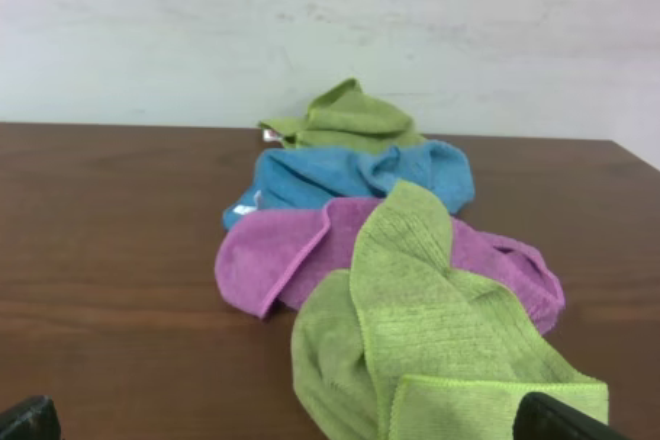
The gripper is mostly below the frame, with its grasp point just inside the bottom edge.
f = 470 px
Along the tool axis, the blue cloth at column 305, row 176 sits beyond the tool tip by 0.362 meters.
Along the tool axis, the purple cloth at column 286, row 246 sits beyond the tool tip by 0.224 meters.
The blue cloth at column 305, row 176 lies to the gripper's right.
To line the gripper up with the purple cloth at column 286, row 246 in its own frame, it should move 0.003 meters to the right and 0.054 meters down.
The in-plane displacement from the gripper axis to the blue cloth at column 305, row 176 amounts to 0.021 meters to the right and 0.042 meters down.
